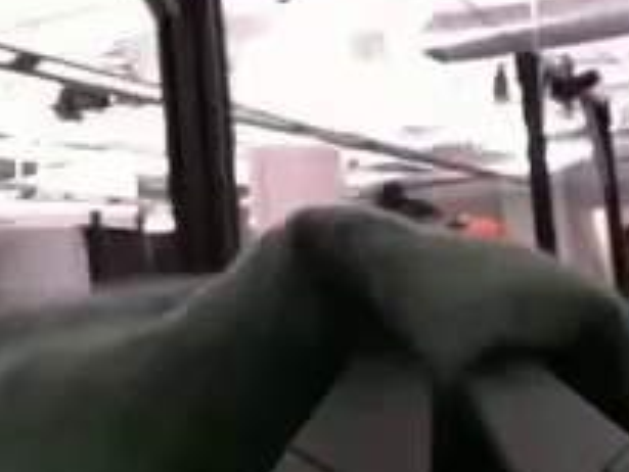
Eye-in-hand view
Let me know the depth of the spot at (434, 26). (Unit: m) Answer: 4.387 m.
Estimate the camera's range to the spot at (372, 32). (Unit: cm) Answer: 435.7 cm.
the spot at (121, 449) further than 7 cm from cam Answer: Yes.
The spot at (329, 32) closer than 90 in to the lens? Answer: No.
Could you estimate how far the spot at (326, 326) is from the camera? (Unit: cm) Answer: 9.8 cm.
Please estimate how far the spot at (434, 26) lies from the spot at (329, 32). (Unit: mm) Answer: 474 mm.
